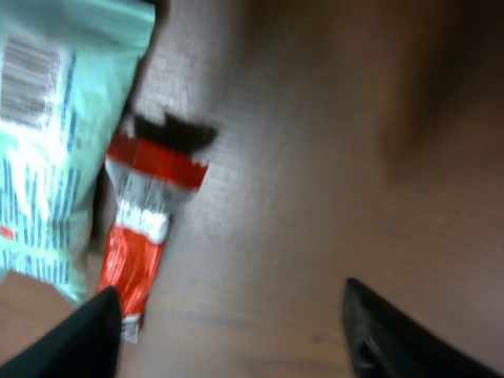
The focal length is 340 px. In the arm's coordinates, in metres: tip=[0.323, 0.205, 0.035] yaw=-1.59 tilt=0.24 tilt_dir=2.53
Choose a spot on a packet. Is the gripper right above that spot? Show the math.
Packet: at (156, 177)
Going straight down, the gripper lands at: (242, 205)
Offset right in the picture ≈ -0.026 m
Offset up in the picture ≈ 0.021 m
Picture right, in the arm's axes = (cos(yaw), sin(yaw)) = (cos(-1.59), sin(-1.59)) = (-0.019, -1.000)
Picture up, in the arm's axes = (-sin(yaw), cos(yaw)) = (1.000, -0.019)
Move = offset right × picture right + offset up × picture up = -0.026 × (-0.019, -1.000) + 0.021 × (1.000, -0.019) = (0.021, 0.026) m
Target = tip + move = (0.323, 0.205) + (0.021, 0.026) = (0.344, 0.231) m
Distance to move = √(0.021² + 0.026²) = 0.033 m
Lined up (within 0.02 m)? 0.033 ≥ 0.02, so no
